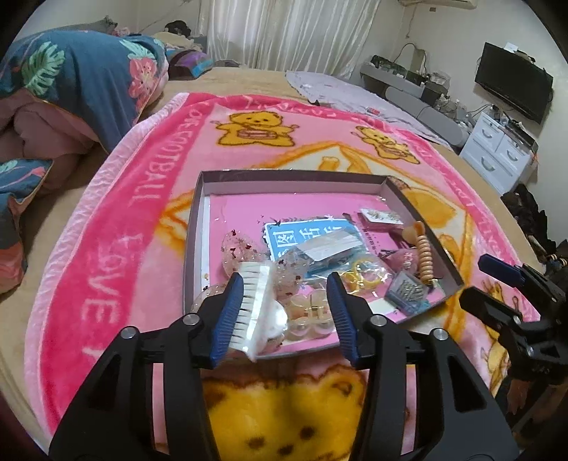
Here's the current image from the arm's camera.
the spot at pixel (287, 167)/the spot at pixel (112, 209) farther from lens: spot at pixel (287, 167)
viewer distance to the spot at pixel (261, 368) (metres): 0.152
spatial distance the spot at pixel (287, 167) to the spot at pixel (234, 149) (metres): 0.108
the spot at pixel (234, 149) camera depth (metres): 0.387
